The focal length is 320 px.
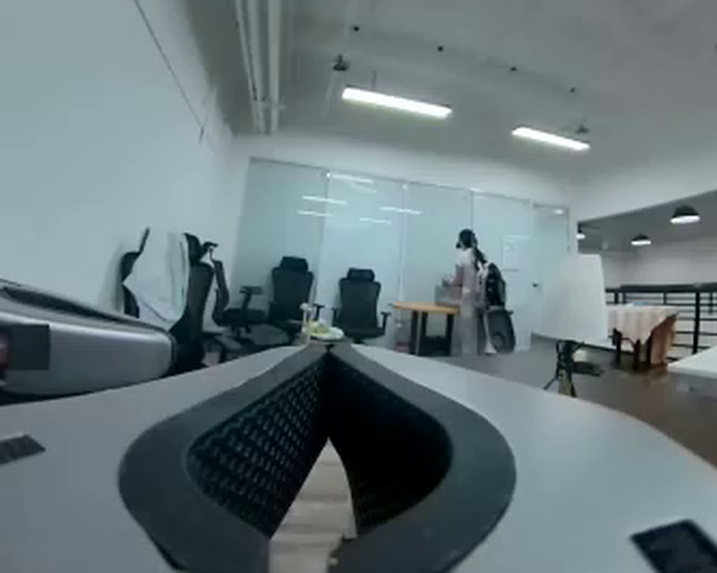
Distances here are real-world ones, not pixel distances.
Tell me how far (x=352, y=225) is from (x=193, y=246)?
8.377 ft

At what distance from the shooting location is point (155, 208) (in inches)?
71.22

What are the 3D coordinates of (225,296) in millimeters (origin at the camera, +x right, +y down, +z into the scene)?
(-1431, 152, 3445)

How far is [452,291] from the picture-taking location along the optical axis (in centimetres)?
359.1

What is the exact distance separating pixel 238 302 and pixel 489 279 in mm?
2821

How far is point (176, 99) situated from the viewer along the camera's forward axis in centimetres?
170.2

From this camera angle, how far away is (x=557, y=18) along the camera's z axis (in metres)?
2.19

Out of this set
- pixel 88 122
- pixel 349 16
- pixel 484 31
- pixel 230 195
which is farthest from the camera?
pixel 230 195

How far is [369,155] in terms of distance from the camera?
13.146ft

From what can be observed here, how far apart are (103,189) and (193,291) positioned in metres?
0.74

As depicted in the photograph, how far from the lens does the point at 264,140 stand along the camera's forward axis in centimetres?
370.2

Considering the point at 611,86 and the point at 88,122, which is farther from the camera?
the point at 611,86

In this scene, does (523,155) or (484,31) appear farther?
(523,155)

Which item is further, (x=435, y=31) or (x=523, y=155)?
(x=523, y=155)

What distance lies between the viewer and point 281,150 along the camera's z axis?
12.353 ft

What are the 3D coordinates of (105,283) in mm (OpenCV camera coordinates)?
(-1236, 60, 1382)

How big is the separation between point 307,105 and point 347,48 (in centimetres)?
108.3

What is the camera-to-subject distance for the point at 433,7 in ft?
7.61

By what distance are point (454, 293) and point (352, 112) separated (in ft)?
8.76

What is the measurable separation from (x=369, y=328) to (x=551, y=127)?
407.0 cm

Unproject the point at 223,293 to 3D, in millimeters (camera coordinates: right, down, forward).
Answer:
(-1437, 129, 3397)

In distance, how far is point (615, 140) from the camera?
12.600 feet

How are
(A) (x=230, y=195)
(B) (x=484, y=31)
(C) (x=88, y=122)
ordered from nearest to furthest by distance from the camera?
(C) (x=88, y=122) < (B) (x=484, y=31) < (A) (x=230, y=195)
